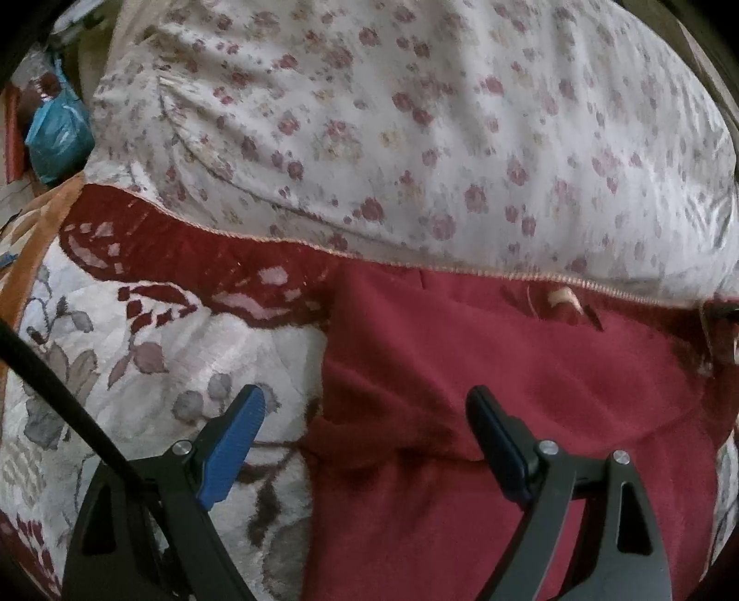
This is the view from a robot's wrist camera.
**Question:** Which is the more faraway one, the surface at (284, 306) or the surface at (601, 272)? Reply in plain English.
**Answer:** Looks like the surface at (601, 272).

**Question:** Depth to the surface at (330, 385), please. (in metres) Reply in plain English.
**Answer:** Close to 0.146 meters.

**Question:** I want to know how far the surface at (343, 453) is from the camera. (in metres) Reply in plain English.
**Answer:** It's roughly 0.122 meters from the lens.

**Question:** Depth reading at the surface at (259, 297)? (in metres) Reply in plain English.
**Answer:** I'd estimate 0.225 meters.

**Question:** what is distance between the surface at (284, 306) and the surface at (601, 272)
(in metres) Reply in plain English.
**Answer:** My estimate is 0.370 meters.

